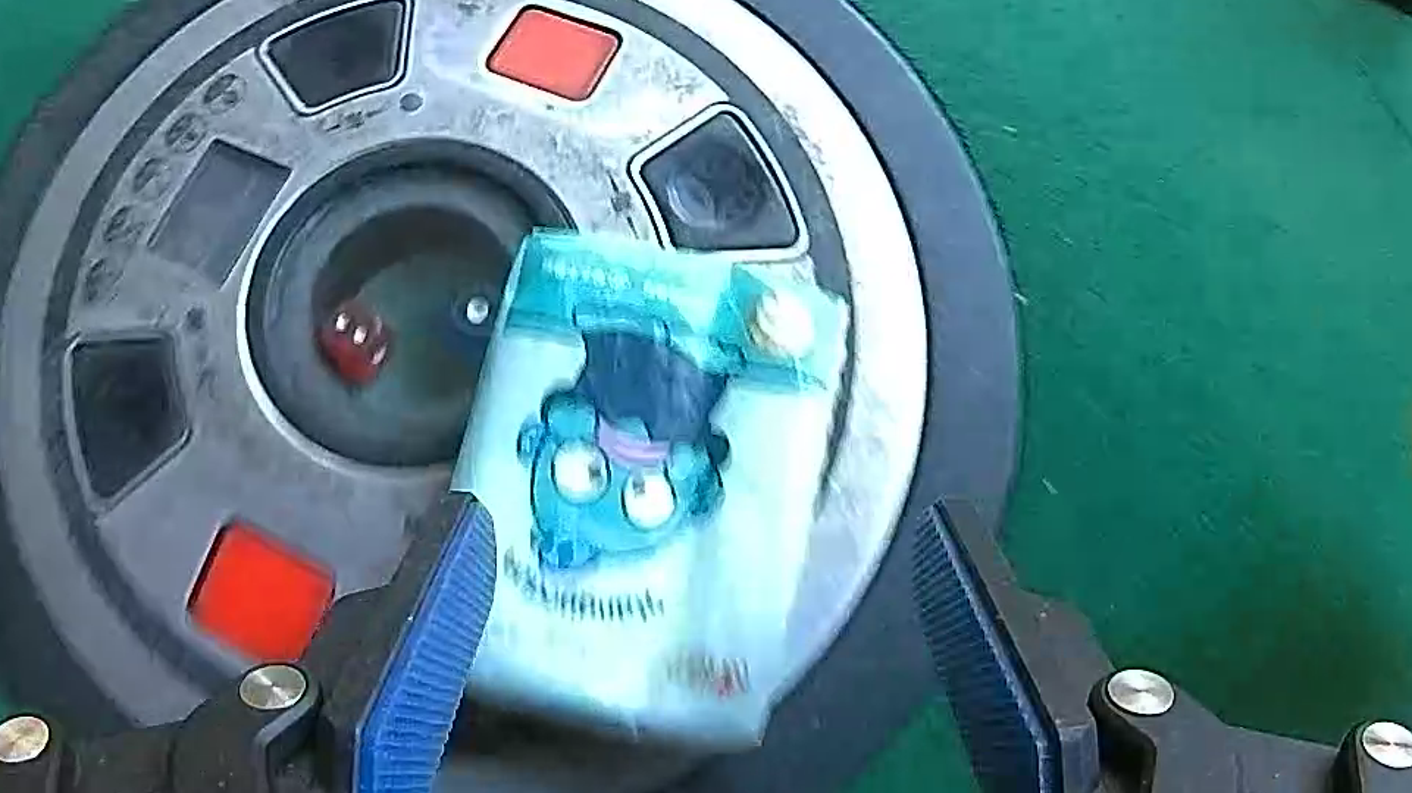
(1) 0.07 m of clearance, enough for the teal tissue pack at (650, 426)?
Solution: yep
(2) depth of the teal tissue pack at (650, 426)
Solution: Estimated at 0.137 m.
